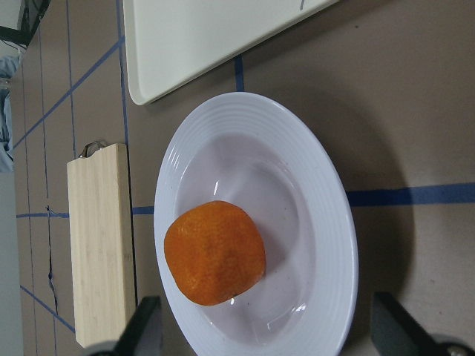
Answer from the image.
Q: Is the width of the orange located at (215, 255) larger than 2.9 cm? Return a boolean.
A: true
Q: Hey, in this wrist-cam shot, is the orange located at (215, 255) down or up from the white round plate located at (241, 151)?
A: down
